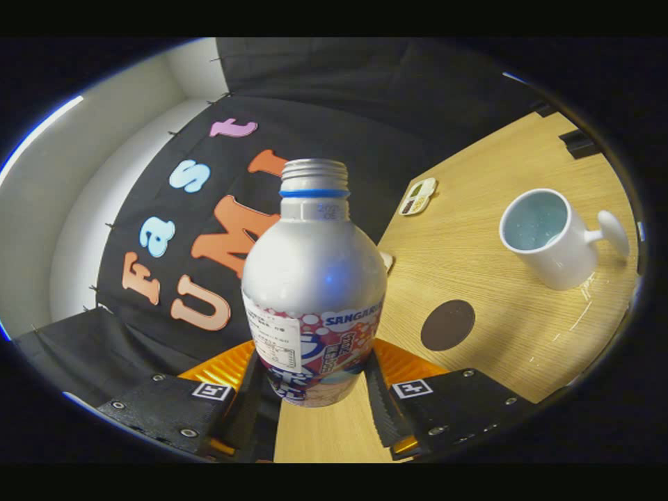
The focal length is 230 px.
**Question:** Tell me which of the coaster @ [447, 325] and the small tray @ [418, 196] sits nearer to the lens.
A. the small tray
B. the coaster
**Answer:** B

**Question:** How far is the bottle @ [312, 278] from me, looking through this camera?
A. 4.6 centimetres
B. 7.7 centimetres
**Answer:** B

**Question:** Let me know whether pixel [213, 140] is farther from the camera than 30 centimetres.
A. No
B. Yes
**Answer:** B

**Question:** What is the direct line distance between the small tray @ [418, 196] and the bottle @ [312, 278]?
A. 51.1 centimetres
B. 81.8 centimetres
**Answer:** A

**Question:** Hey, which is nearer the camera, pixel [174, 216] or pixel [426, 391]?
A. pixel [426, 391]
B. pixel [174, 216]
**Answer:** A

